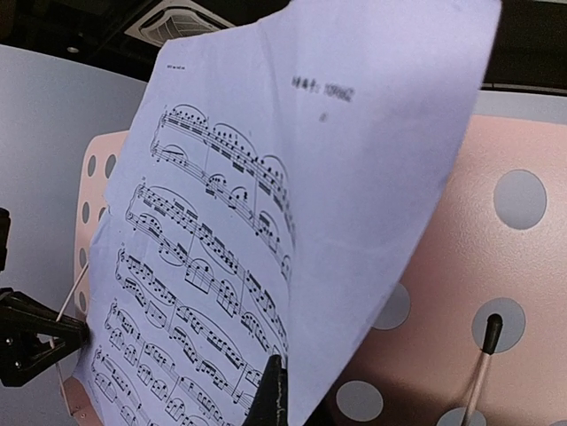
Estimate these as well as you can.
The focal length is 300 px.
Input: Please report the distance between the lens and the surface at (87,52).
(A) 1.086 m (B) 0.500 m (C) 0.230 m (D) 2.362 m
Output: (D)
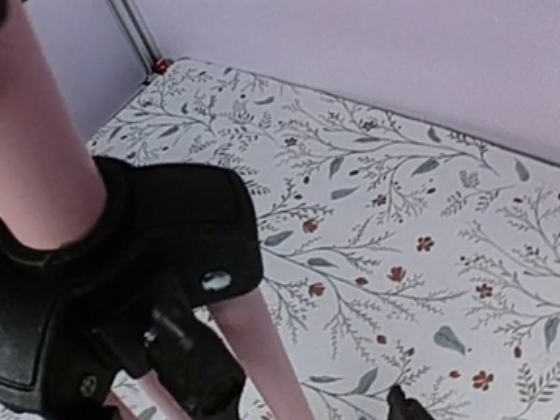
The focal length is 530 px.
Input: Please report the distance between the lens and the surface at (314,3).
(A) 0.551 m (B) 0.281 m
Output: (A)
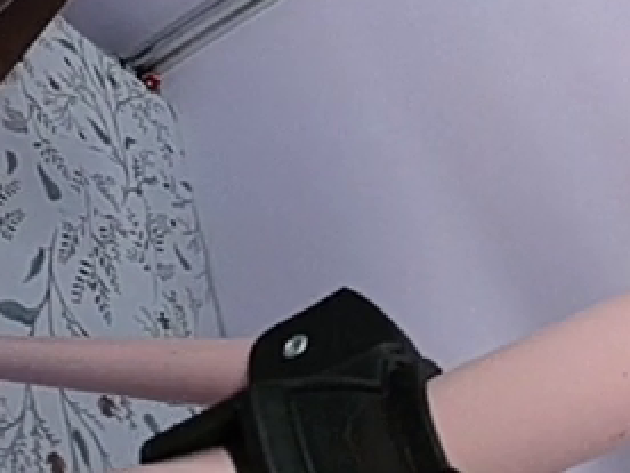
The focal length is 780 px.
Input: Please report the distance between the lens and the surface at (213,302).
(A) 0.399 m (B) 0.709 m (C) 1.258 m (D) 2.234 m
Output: (B)
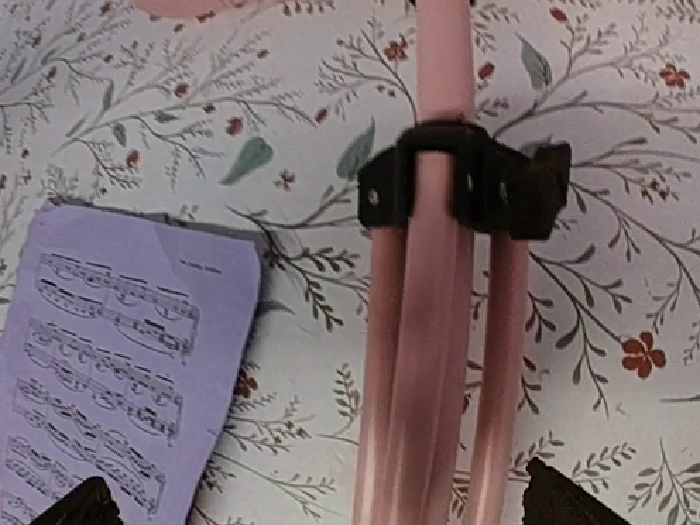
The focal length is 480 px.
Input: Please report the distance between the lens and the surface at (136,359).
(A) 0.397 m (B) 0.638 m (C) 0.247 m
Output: (C)
